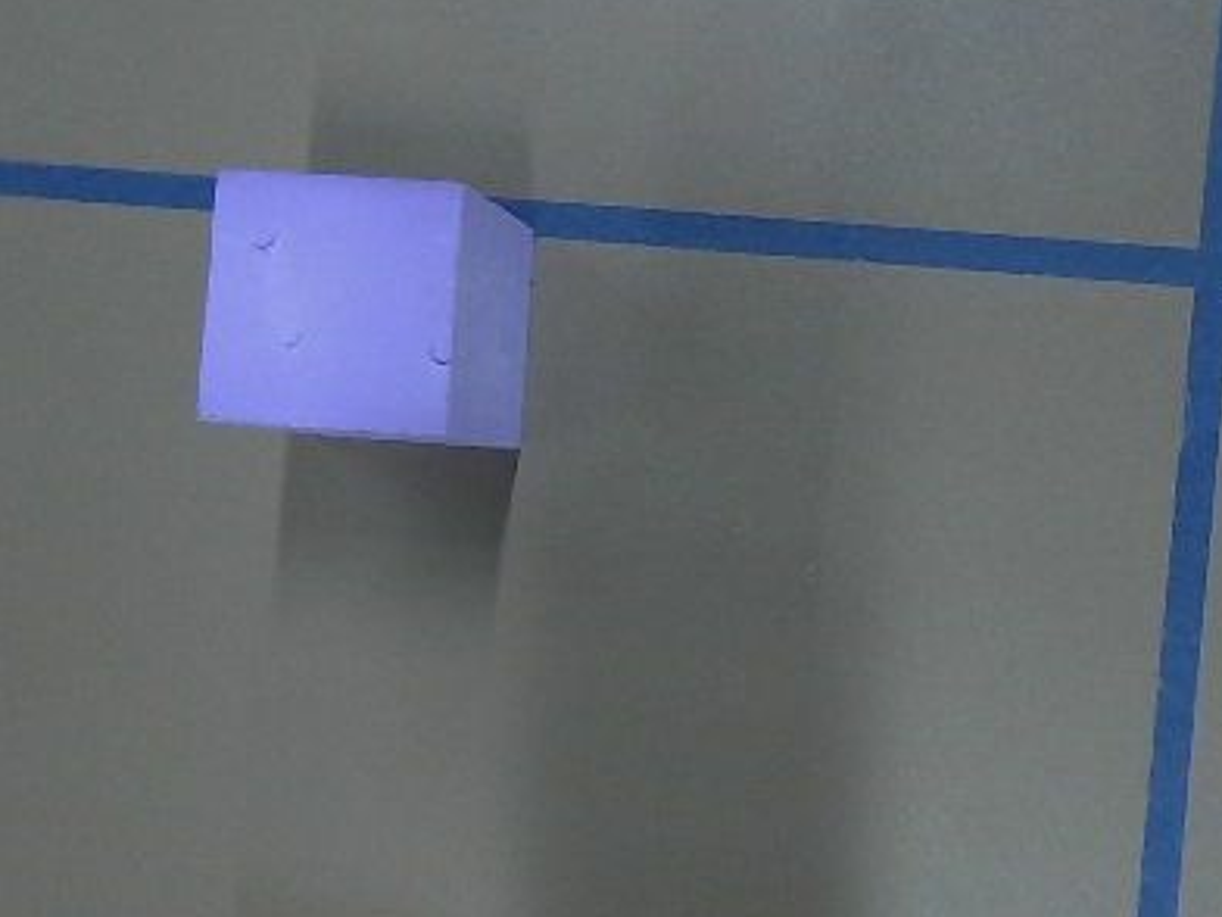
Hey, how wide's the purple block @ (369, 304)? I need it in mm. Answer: 80 mm
